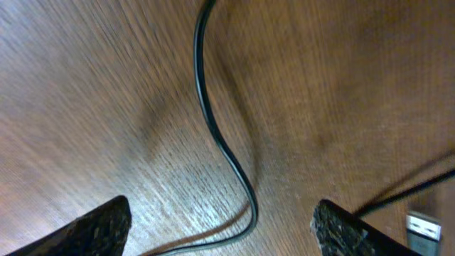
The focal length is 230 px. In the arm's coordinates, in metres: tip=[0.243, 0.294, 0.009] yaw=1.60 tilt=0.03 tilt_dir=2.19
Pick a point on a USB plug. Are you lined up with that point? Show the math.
USB plug: at (425, 227)
Where the gripper would land: (225, 179)
Gap right in the image ≈ 0.114 m
Gap up in the image ≈ -0.035 m
Image right, in the arm's axes = (cos(yaw), sin(yaw)) = (cos(1.60), sin(1.60)) = (-0.029, 1.000)
Image up, in the arm's axes = (-sin(yaw), cos(yaw)) = (-1.000, -0.029)
Move = gap right × image right + gap up × image up = 0.114 × (-0.029, 1.000) + (-0.035) × (-1.000, -0.029) = (0.032, 0.115) m
New position = tip + move = (0.243, 0.294) + (0.032, 0.115) = (0.275, 0.409) m
Distance to move = √(0.032² + 0.115²) = 0.119 m
Lined up (within 0.02 m)? 0.119 ≥ 0.02, so no
